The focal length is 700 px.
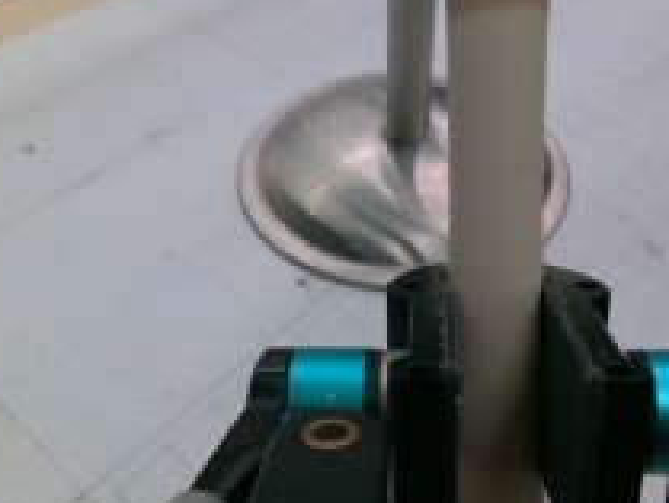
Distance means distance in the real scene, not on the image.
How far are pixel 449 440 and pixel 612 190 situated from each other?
262 mm

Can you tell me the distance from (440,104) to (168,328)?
0.172 m

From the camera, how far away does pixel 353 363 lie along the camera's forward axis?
0.080 m

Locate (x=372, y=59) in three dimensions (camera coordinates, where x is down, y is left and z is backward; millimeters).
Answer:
(-104, -22, -386)

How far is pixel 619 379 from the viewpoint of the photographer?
0.229ft

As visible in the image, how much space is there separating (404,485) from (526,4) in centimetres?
5.8

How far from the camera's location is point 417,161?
0.313 meters

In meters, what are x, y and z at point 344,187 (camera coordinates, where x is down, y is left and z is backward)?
(-0.027, -0.005, -0.306)

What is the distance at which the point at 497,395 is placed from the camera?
9.2cm

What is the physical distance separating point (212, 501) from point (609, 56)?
1.250 ft

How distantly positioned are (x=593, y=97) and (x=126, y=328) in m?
0.254

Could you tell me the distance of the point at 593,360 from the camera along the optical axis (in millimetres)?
74

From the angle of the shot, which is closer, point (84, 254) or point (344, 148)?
point (84, 254)

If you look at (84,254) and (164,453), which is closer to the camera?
(164,453)

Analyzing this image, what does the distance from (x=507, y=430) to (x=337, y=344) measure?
6.46 inches

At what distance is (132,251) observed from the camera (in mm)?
293

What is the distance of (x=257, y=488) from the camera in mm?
61

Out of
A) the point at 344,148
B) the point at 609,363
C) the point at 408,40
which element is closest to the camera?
the point at 609,363

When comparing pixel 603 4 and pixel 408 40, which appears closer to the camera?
pixel 408 40

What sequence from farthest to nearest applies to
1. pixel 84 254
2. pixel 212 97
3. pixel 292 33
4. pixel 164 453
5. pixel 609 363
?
pixel 292 33 > pixel 212 97 > pixel 84 254 > pixel 164 453 > pixel 609 363

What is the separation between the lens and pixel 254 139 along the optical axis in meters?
0.335

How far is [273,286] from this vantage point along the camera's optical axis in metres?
0.276

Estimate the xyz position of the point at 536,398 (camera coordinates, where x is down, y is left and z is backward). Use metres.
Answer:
(0.020, -0.028, -0.093)
